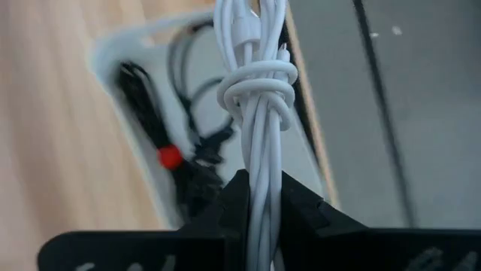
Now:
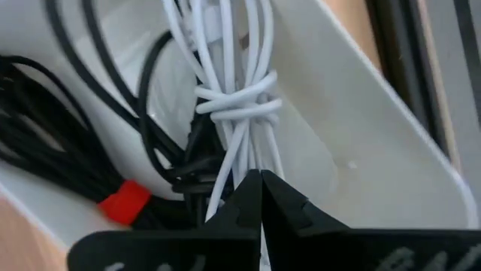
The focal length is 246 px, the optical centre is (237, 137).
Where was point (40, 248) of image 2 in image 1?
[66, 200]
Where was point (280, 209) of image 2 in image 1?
on the gripper
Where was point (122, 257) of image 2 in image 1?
on the gripper
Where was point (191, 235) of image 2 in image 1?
on the gripper
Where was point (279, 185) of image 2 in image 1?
on the gripper
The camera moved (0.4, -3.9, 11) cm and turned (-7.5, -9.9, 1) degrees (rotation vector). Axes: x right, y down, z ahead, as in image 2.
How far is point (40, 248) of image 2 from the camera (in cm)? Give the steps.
Same point in image 1: (66, 200)
Lens distortion: small
With the camera's turn undone = (66, 200) rotated by (7.5, 9.9, -1) degrees = (127, 165)
Disparity in x = 127 - 40 = 87 px
Pixels from centre = 127 - 237 = -110 px
Depth = (focal length * move right - pixels from centre * move ahead) / disparity = (246 * 0.4 - (-110) * 11) / 87 = (98.4 - (-1210)) / 87 = 1308.4 / 87 = 15.0 cm
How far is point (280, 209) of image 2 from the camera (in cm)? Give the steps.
Same point in image 1: it moves with the camera, so can't triangulate
Depth by eye: about 7.3 cm
